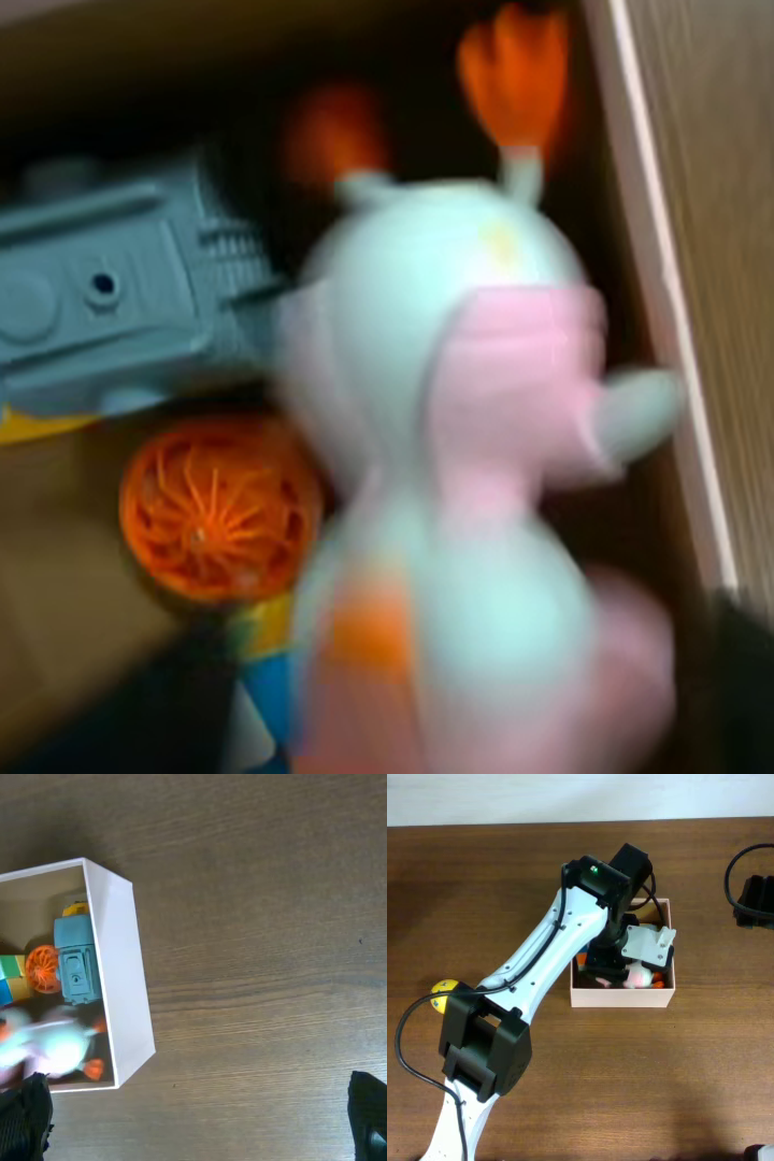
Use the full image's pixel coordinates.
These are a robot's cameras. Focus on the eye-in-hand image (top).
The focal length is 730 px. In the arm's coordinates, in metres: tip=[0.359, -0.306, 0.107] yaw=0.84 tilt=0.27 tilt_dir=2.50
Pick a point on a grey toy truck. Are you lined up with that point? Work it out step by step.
Grey toy truck: pixel (28, 304)
Where the gripper would land: (474, 597)
Offset right in the picture ≈ -0.079 m
Offset up in the picture ≈ 0.038 m
Picture right, in the arm's axes = (cos(yaw), sin(yaw)) = (cos(0.84), sin(0.84)) = (0.667, 0.745)
Picture up, in the arm's axes = (-sin(yaw), cos(yaw)) = (-0.745, 0.667)
Move = offset right · picture right + offset up · picture up = -0.079 · (0.667, 0.745) + 0.038 · (-0.745, 0.667) = (-0.081, -0.034) m
New position = tip + move = (0.359, -0.306) + (-0.081, -0.034) = (0.278, -0.340) m
Distance to move = √((-0.081)² + (-0.034)²) = 0.088 m
Lined up (within 0.02 m)? 0.088 ≥ 0.02, so no
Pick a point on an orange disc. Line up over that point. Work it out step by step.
Orange disc: pixel (221, 506)
Where the gripper would land: (474, 597)
Offset right in the picture ≈ -0.066 m
Offset up in the picture ≈ -0.016 m, ignoring height (the point only appears above the landing spot because of the viewpoint)
Picture right, in the arm's axes = (cos(yaw), sin(yaw)) = (cos(0.84), sin(0.84)) = (0.667, 0.745)
Picture up, in the arm's axes = (-sin(yaw), cos(yaw)) = (-0.745, 0.667)
Move = offset right · picture right + offset up · picture up = -0.066 · (0.667, 0.745) + (-0.016) · (-0.745, 0.667) = (-0.032, -0.060) m
New position = tip + move = (0.359, -0.306) + (-0.032, -0.060) = (0.327, -0.366) m
Distance to move = √((-0.032)² + (-0.060)²) = 0.068 m
Lined up before the move (within 0.02 m)? 0.068 ≥ 0.02, so no
